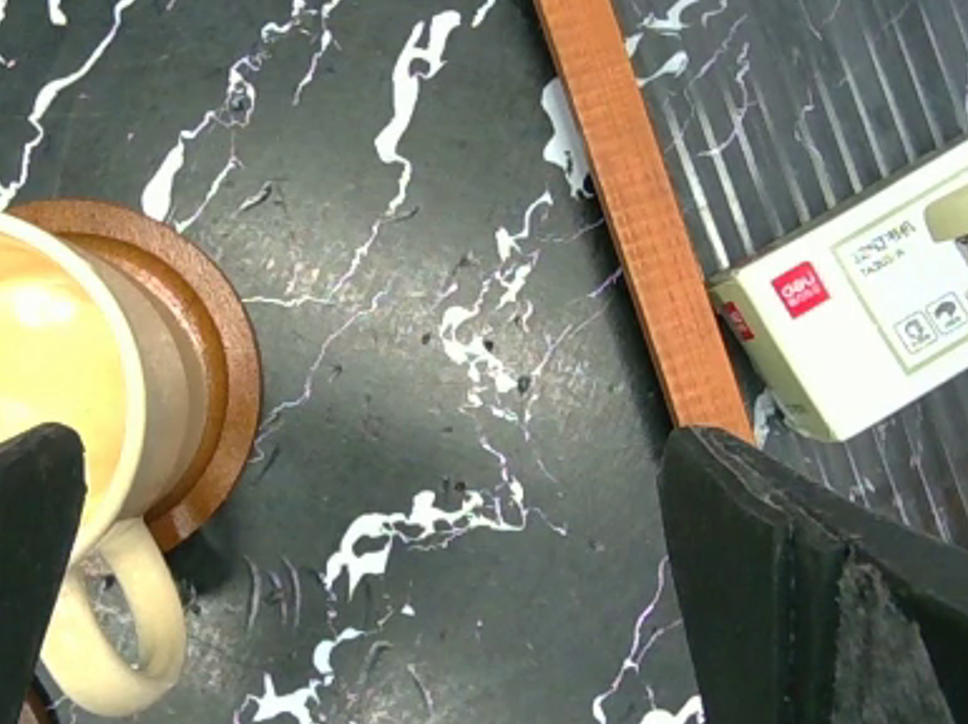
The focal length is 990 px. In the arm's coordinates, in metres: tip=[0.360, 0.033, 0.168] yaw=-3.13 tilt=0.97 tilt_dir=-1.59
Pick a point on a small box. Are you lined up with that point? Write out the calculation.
Small box: pixel (939, 265)
Where the gripper would land, going straight down: (358, 432)
Gap right in the picture ≈ 0.160 m
Gap up in the picture ≈ 0.045 m
Picture right, in the arm's axes = (cos(yaw), sin(yaw)) = (cos(-3.13), sin(-3.13)) = (-1.000, -0.012)
Picture up, in the arm's axes = (-sin(yaw), cos(yaw)) = (0.012, -1.000)
Move = gap right × picture right + gap up × picture up = 0.160 × (-1.000, -0.012) + 0.045 × (0.012, -1.000) = (-0.159, -0.047) m
New position = tip + move = (0.360, 0.033) + (-0.159, -0.047) = (0.201, -0.014) m
Distance to move = √((-0.159)² + (-0.047)²) = 0.166 m
Lined up (within 0.02 m)? 0.166 ≥ 0.02, so no
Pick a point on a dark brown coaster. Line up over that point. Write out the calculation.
Dark brown coaster: pixel (129, 240)
Where the gripper would land, going straight down: (358, 432)
Gap right in the picture ≈ -0.067 m
Gap up in the picture ≈ 0.056 m
Picture right, in the arm's axes = (cos(yaw), sin(yaw)) = (cos(-3.13), sin(-3.13)) = (-1.000, -0.012)
Picture up, in the arm's axes = (-sin(yaw), cos(yaw)) = (0.012, -1.000)
Move = gap right × picture right + gap up × picture up = -0.067 × (-1.000, -0.012) + 0.056 × (0.012, -1.000) = (0.068, -0.055) m
New position = tip + move = (0.360, 0.033) + (0.068, -0.055) = (0.428, -0.022) m
Distance to move = √(0.068² + (-0.055)²) = 0.087 m
Lined up before the move (within 0.02 m)? 0.087 ≥ 0.02, so no
